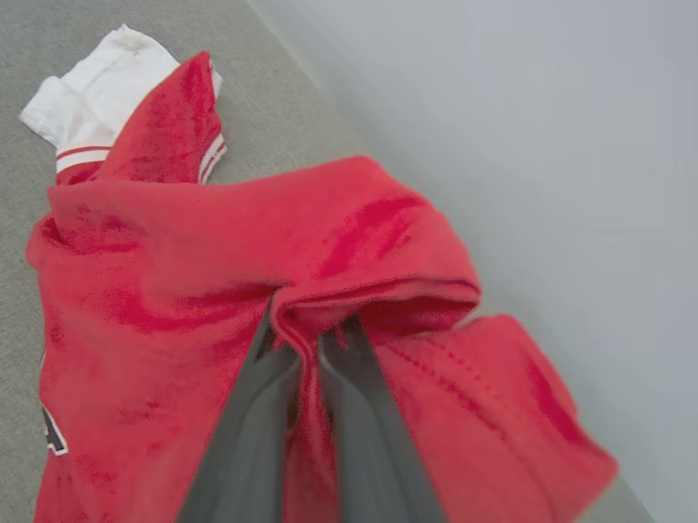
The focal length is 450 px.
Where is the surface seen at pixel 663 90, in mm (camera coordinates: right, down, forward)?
(256, -140, 383)

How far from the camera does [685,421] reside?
508 millimetres

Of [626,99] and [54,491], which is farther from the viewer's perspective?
[626,99]

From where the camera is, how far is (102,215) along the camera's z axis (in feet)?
0.584

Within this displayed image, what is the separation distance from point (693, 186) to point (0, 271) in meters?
0.532

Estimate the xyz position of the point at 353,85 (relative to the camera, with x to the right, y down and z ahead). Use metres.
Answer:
(0.004, -0.240, 0.609)

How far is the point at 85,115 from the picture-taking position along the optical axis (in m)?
0.292

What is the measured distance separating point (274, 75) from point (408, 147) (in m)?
0.241

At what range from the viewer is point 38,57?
0.310 meters

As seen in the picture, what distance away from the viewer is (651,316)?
1.581 feet

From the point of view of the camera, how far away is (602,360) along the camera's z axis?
1.797 ft

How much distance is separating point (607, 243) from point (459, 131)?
19.8 centimetres

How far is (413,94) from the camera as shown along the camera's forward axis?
21.72 inches

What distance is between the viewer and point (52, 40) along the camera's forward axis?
1.051 feet

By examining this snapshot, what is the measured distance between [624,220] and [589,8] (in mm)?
196

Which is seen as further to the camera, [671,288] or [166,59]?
[671,288]

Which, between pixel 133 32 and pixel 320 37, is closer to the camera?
pixel 133 32

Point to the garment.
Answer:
[160, 308]
